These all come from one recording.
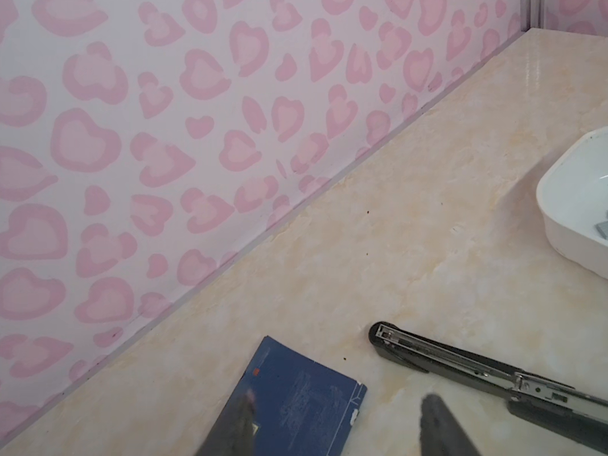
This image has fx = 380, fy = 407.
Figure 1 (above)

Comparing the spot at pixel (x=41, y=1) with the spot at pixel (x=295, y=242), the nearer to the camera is the spot at pixel (x=41, y=1).
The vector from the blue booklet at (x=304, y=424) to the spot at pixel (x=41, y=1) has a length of 478 mm.
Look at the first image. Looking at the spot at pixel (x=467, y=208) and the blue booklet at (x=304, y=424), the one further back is the spot at pixel (x=467, y=208).
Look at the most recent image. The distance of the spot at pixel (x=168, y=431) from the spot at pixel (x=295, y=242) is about 265 mm.
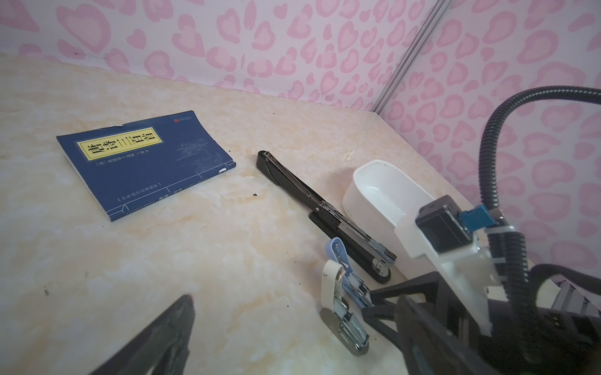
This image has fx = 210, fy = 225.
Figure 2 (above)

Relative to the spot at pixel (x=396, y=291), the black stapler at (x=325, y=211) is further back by 112 mm.
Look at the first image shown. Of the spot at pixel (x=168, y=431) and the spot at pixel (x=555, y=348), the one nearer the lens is the spot at pixel (x=555, y=348).
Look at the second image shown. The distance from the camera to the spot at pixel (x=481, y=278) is 152 mm.
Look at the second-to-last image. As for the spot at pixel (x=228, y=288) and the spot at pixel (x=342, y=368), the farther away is the spot at pixel (x=228, y=288).
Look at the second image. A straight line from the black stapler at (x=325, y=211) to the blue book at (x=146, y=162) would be 271 mm long.
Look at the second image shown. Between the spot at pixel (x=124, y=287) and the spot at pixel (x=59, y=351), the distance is 54 mm.
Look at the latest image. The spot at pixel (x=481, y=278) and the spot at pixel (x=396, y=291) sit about 92 mm from each other.
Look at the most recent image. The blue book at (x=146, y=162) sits 296 mm from the camera.
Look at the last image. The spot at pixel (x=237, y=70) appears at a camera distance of 569 mm.
